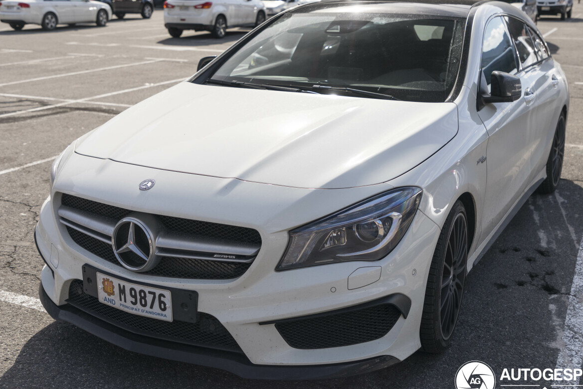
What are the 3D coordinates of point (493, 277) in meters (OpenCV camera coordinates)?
(1.22, 0.50, 3.71)

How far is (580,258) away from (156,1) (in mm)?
38277

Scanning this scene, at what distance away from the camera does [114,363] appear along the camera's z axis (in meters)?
2.79

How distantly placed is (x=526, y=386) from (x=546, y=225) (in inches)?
83.8

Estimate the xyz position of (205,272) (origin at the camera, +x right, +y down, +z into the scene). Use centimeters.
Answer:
(-33, 30, 238)

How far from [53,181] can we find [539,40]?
160 inches

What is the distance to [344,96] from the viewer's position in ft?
10.9

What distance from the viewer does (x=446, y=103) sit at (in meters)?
3.10

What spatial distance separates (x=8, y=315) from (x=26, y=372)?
0.62 meters

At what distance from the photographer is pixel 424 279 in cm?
248

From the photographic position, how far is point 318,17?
4122 mm

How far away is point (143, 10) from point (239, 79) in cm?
2673

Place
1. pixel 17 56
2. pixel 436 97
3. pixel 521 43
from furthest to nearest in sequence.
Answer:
pixel 17 56 > pixel 521 43 > pixel 436 97

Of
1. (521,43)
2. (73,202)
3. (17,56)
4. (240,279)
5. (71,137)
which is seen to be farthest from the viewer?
(17,56)

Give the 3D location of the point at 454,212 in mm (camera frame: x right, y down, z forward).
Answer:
(721, 80, 2725)

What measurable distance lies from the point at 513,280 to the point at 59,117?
647 centimetres

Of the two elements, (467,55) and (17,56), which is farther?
(17,56)

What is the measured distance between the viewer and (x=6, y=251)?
4035mm

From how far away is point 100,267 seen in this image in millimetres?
2528

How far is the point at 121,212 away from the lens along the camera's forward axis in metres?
2.52

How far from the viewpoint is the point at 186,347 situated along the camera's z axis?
95.3 inches
